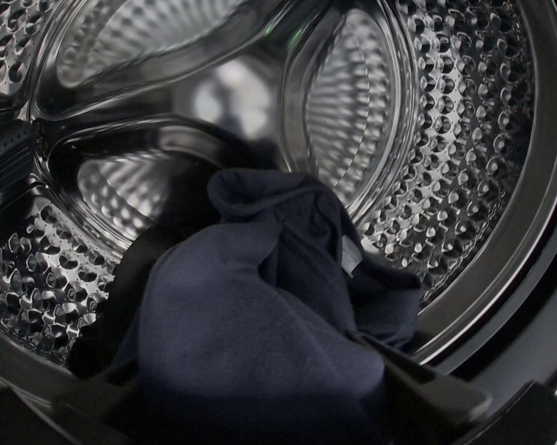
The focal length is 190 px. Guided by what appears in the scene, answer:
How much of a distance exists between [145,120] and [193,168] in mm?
68

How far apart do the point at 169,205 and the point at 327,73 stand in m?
0.236

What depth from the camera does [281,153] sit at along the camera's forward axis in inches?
7.81

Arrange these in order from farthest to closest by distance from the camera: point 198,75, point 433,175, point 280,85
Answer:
1. point 433,175
2. point 280,85
3. point 198,75

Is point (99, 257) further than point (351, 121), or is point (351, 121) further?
point (351, 121)

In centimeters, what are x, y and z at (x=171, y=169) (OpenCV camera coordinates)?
(-11.1, -5.8, 17.9)

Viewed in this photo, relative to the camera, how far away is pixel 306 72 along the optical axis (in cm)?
15.9

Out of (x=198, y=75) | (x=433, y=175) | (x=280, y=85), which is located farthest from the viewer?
(x=433, y=175)

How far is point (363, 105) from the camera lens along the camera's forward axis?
232 mm

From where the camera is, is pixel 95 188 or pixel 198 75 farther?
pixel 95 188

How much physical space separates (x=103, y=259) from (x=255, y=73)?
270 mm

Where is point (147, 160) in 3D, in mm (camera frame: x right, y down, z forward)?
(-135, -67, 167)

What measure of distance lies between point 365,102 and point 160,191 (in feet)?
0.945

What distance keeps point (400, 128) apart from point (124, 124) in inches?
14.02

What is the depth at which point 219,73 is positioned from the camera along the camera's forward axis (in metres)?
0.138

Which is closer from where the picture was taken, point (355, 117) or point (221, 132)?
point (221, 132)

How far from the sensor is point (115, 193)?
179mm

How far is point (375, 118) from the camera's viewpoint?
0.250 metres

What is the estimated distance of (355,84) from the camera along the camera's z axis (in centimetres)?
20.9

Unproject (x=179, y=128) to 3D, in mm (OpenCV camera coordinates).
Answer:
(-91, -90, 156)

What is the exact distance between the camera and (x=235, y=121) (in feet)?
0.550

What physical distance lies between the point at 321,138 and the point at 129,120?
0.681ft

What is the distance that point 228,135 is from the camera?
0.569 ft
